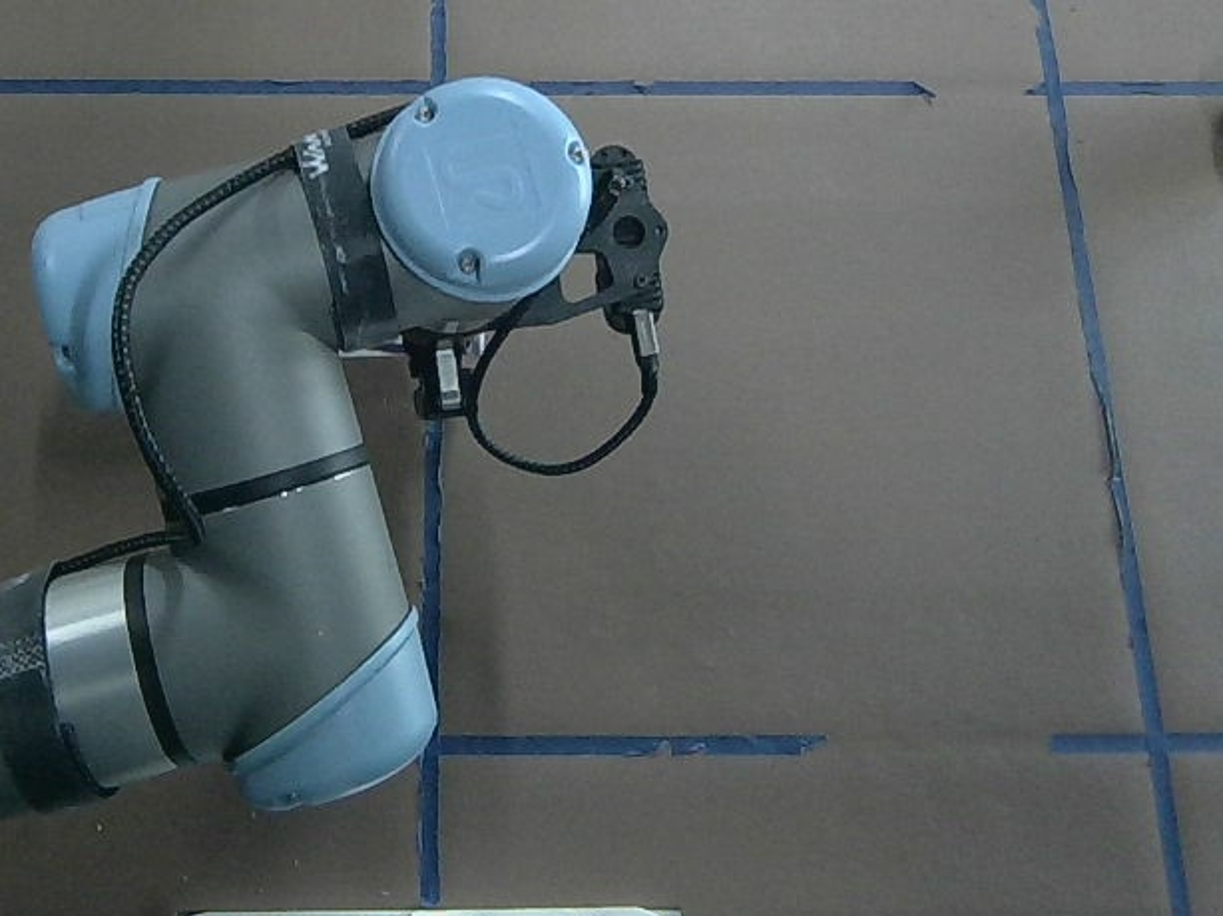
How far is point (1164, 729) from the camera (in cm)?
76.2
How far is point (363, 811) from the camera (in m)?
0.743
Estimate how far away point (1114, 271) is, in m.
0.855
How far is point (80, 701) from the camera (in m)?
0.471
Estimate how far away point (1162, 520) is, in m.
0.798
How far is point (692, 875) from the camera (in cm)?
73.4
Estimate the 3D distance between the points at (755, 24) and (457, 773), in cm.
50.1
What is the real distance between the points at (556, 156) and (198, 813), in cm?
46.1
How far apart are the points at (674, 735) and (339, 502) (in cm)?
36.1
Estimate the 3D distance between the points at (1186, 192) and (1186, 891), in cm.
40.7
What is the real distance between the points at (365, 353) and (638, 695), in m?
0.355
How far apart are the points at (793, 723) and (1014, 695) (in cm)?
12.4
